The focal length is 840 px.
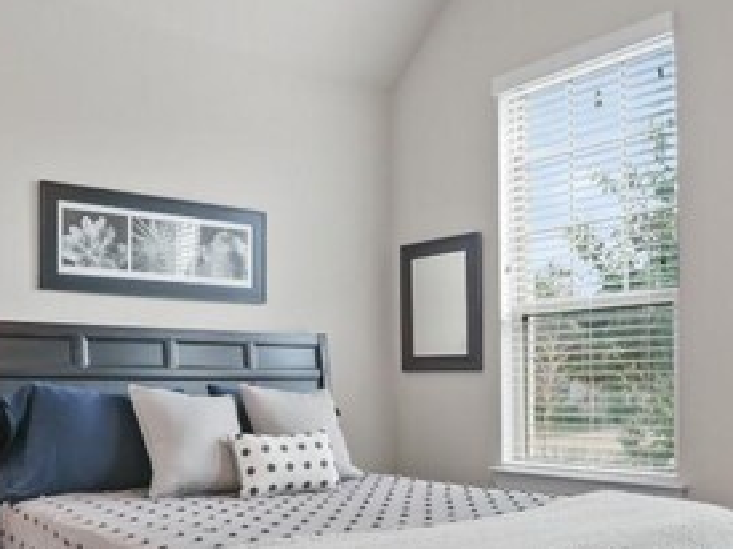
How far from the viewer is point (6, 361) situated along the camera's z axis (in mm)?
3297

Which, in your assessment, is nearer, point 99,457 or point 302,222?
point 99,457

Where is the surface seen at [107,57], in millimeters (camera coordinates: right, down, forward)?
(-1152, -951, 3841)

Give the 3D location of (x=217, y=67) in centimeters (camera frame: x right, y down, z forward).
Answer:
(-73, -99, 420)

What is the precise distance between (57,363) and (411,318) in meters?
1.91

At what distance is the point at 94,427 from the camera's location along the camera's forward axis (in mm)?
3184

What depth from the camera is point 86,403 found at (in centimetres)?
322

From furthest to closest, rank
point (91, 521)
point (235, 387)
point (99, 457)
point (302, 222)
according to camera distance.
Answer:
point (302, 222)
point (235, 387)
point (99, 457)
point (91, 521)

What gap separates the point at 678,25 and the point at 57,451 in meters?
2.93

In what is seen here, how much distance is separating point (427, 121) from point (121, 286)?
1887 mm

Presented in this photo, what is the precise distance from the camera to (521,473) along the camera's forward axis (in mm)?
3864

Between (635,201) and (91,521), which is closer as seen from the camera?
(91,521)

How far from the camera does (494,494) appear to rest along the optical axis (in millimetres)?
2964

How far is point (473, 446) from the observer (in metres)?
4.17

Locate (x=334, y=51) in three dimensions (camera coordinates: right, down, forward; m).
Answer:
(-0.17, -1.14, 4.51)

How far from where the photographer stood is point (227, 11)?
409 centimetres

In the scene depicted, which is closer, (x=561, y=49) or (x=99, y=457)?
(x=99, y=457)

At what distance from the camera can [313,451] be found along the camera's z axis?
10.7ft

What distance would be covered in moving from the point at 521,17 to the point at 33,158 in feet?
7.60

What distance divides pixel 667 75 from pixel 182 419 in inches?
94.1

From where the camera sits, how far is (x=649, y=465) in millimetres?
3461

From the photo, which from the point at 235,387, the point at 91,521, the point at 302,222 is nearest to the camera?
the point at 91,521

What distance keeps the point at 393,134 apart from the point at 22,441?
8.71 ft
